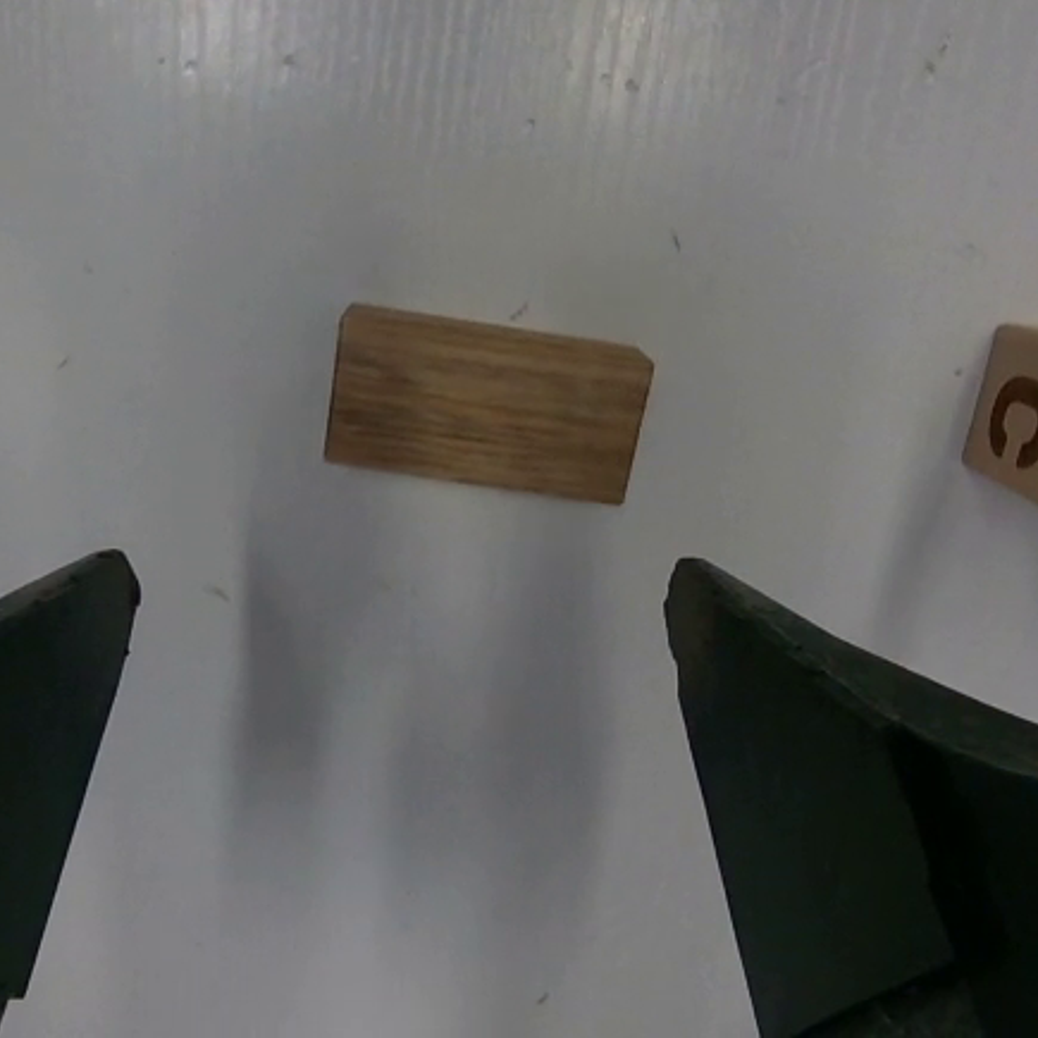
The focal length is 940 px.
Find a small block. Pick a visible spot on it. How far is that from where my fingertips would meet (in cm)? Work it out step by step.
Where the fingertips would meet: at (396, 577), depth ≈ 14.9 cm
Small block: at (476, 404), depth ≈ 17.8 cm
Forward = object depth - fingertip depth = 17.8 - 14.9 = 2.9 cm
Right of the fingertips ≈ 1.4 cm
Down from the fingertips ≈ -2.9 cm
Total distance = √(forward² + right² + down²) = √(2.9² + 1.4² + (-2.9)²) = 4.3 cm
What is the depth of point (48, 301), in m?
0.187
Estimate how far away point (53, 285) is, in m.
0.186
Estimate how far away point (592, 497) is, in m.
0.184
